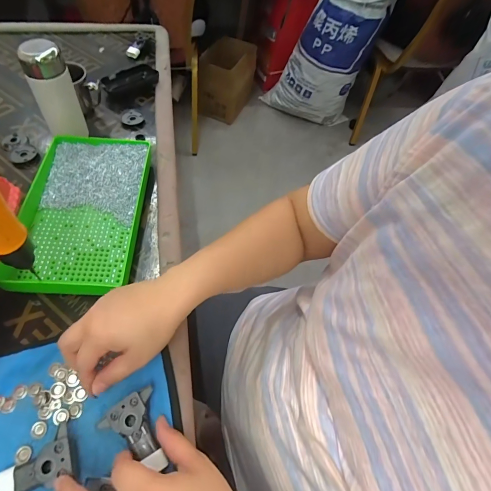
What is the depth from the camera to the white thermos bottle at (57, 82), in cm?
45.9
